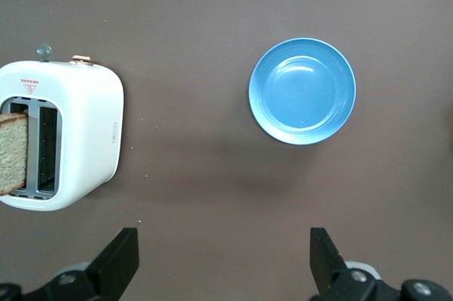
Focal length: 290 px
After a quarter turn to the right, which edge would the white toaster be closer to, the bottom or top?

top

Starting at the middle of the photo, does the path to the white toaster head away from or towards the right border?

away from

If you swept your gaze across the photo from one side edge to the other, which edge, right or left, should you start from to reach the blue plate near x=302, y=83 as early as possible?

right

